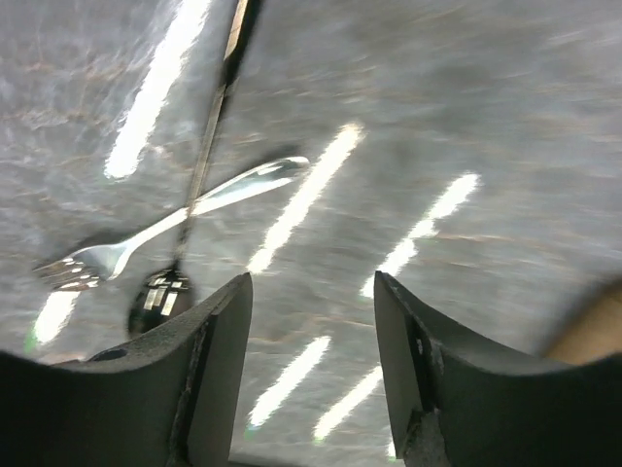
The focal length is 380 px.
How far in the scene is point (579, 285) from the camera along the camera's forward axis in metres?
0.289

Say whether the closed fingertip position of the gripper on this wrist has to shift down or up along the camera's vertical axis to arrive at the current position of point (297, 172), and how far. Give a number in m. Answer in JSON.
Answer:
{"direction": "up", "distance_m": 0.052}

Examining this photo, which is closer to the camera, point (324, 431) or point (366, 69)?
point (366, 69)

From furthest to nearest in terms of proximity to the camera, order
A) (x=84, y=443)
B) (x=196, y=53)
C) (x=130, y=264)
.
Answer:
(x=130, y=264) > (x=196, y=53) > (x=84, y=443)

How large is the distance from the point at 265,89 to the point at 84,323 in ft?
0.610

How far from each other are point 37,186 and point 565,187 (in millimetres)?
299

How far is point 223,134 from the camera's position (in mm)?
188

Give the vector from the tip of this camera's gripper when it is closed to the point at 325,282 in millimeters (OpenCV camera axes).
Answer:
(7, 12, 101)

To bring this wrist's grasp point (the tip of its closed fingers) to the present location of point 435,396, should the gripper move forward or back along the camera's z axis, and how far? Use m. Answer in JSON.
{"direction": "back", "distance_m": 0.075}

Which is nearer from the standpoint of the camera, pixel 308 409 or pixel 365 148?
pixel 365 148

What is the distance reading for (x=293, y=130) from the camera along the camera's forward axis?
0.193 meters

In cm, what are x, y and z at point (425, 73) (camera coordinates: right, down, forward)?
(5.3, -8.0, 18.7)

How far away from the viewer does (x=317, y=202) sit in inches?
8.55

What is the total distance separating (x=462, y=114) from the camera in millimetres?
201

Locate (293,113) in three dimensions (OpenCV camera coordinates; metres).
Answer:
(-0.011, -0.060, 0.188)

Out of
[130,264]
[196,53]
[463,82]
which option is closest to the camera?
[196,53]

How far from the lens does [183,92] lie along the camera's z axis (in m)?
0.175

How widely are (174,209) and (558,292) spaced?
281 mm

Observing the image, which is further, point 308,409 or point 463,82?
point 308,409

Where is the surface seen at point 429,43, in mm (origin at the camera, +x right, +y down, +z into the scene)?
(53, -91, 180)

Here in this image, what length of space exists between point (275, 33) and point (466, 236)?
0.166m

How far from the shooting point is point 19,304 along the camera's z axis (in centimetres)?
22.5

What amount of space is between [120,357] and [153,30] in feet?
0.479

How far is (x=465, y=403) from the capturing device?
5.9 centimetres

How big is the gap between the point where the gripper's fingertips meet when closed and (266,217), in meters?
0.079

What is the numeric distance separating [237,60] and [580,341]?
0.337 m

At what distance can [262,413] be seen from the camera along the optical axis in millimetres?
318
